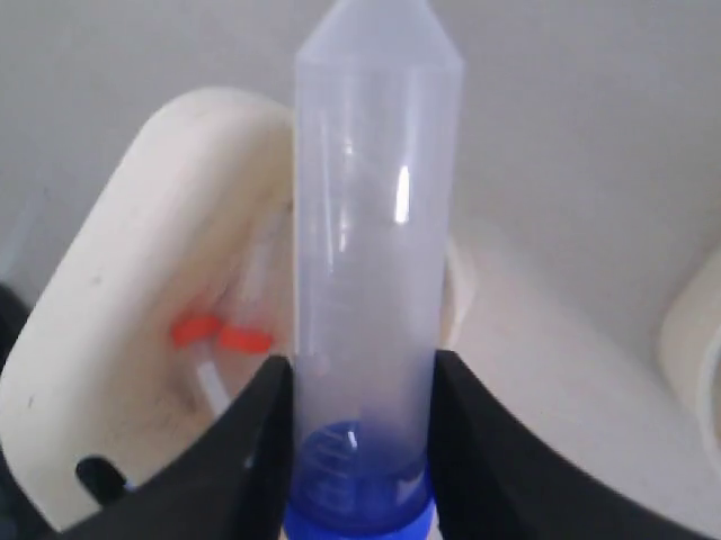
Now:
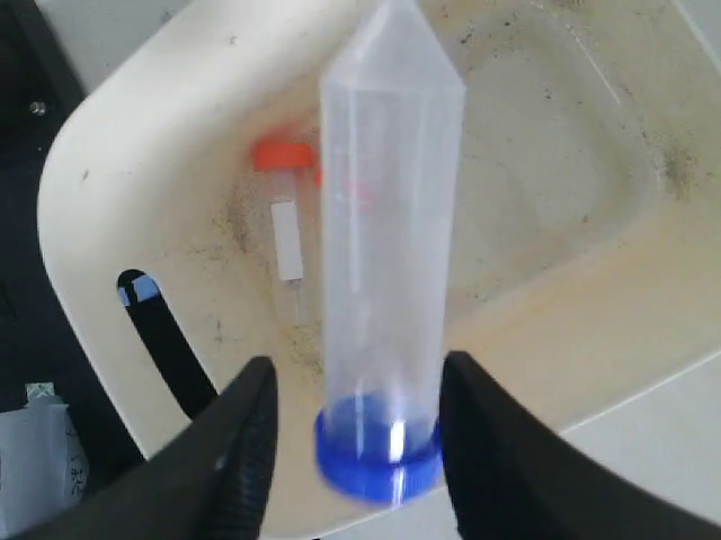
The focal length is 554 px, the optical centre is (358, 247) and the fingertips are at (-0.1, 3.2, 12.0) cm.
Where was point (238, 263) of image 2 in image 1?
[189, 424]
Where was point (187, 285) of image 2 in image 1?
[140, 455]
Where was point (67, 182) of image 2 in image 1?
[16, 413]
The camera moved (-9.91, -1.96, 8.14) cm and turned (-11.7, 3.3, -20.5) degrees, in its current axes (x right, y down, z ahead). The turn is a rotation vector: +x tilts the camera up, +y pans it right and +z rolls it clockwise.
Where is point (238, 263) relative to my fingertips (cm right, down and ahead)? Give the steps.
Same point in image 1: (189, 424)
Lens distortion: small
With the camera's turn undone = (189, 424) rotated by (11.7, -3.3, 20.5) degrees = (129, 236)
Disparity in x = 129 - 238 = -109 px
Pixels from centre = 129 - 358 = -229 px
Depth = (focal length × move right - pixels from centre × move ahead) / disparity = (554 × (-9.91) - (-229) × 8.14) / (-109) = (-5490.14 - (-1864.06)) / (-109) = -3626.08 / (-109) = 33.3 cm
Right of the camera = (x - centre x) × depth / focal length = (238 - 358) × 33.3 / 554 = -7.2 cm
Down from the camera = (y - centre y) × depth / focal length = (263 - 247) × 33.3 / 554 = 1.0 cm
From the fingertips = (right, down, depth) - fingertips = (-7.2, 1.0, 33.3) - (-0.1, 3.2, 12.0) = (-7.1, -2.2, 21.3) cm
Is that point where the fingertips would close? no
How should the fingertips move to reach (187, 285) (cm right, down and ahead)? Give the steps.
Same point in image 1: (140, 455)
Lens distortion: small
With the camera's turn undone = (140, 455) rotated by (11.7, -3.3, 20.5) degrees = (73, 248)
Disparity in x = 73 - 187 = -114 px
Pixels from centre = 73 - 358 = -285 px
Depth = (focal length × move right - pixels from centre × move ahead) / disparity = (554 × (-9.91) - (-285) × 8.14) / (-114) = (-5490.14 - (-2319.9)) / (-114) = -3170.24 / (-114) = 27.8 cm
Right of the camera = (x - centre x) × depth / focal length = (187 - 358) × 27.8 / 554 = -8.6 cm
Down from the camera = (y - centre y) × depth / focal length = (285 - 247) × 27.8 / 554 = 1.9 cm
From the fingertips = (right, down, depth) - fingertips = (-8.6, 1.9, 27.8) - (-0.1, 3.2, 12.0) = (-8.5, -1.3, 15.8) cm
Is that point where the fingertips would close? no
